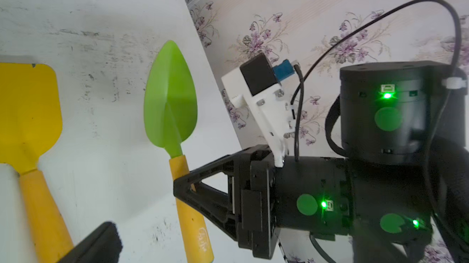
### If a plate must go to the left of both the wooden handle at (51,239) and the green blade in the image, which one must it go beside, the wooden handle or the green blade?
The wooden handle.

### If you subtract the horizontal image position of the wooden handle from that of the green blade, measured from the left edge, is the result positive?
Yes.

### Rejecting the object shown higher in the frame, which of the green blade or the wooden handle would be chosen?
The wooden handle.

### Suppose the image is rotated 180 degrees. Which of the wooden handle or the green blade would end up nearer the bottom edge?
The green blade.

